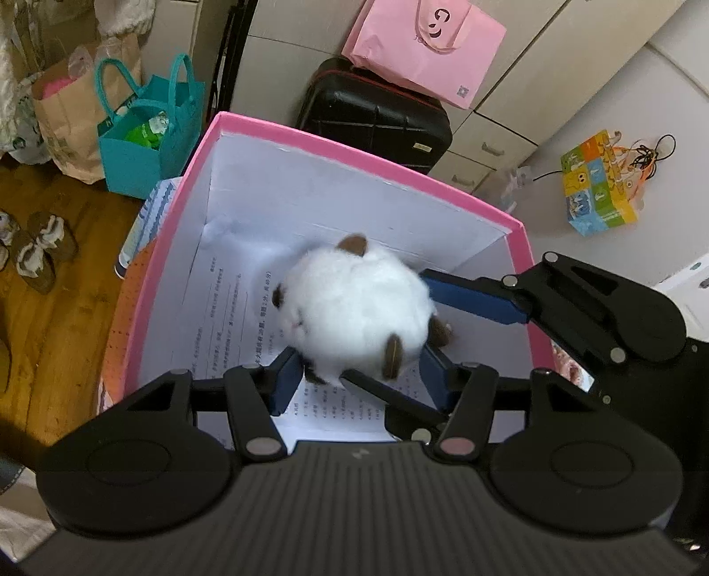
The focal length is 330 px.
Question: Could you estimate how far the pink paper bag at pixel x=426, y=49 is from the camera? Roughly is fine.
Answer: 59 cm from the camera.

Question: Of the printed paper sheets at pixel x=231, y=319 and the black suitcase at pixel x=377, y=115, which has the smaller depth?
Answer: The printed paper sheets is closer to the camera.

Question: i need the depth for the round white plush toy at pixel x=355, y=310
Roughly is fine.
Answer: The camera is 13 cm from the round white plush toy at pixel x=355, y=310.

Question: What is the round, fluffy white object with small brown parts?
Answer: It is a plush toy.

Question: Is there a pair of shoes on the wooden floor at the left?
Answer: Yes, there are shoes on the floor at the left.

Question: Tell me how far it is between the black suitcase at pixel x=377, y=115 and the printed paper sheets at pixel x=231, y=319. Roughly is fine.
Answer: approx 61 cm

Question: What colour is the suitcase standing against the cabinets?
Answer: Black

